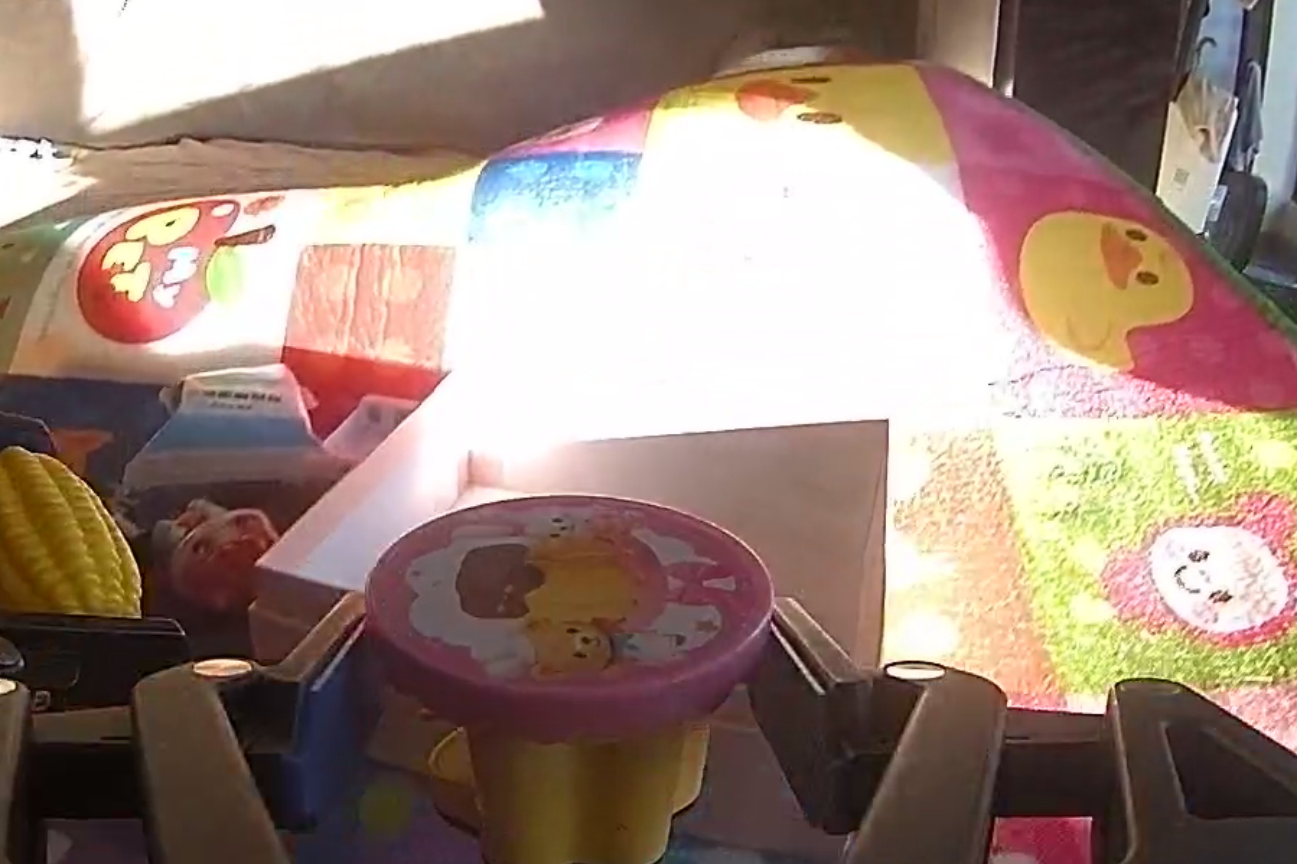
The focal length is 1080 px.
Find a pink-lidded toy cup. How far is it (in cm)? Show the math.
Position in the image: (586, 636)
Edges: (407, 693), (746, 675)
Size in pixels = √((746 − 407)² + (693 − 675)²) = 339 px
Real size ≈ 3.5 cm
Depth = focal length × real size ÷ size in pixels = 1080 × 3.5 ÷ 339 = 11.2 cm
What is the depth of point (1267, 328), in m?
0.540
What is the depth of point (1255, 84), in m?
3.140
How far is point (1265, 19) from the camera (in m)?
3.171
